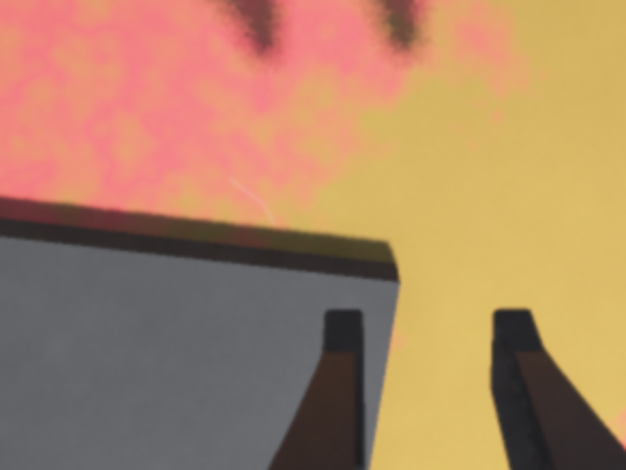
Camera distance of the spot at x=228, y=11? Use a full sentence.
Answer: The camera sees the spot at x=228, y=11 at a depth of 192 mm.
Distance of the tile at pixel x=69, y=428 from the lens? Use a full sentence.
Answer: The distance between the camera and the tile at pixel x=69, y=428 comes out to 216 mm.
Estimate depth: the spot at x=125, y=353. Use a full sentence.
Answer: Looking through the camera, the spot at x=125, y=353 is about 209 mm away.
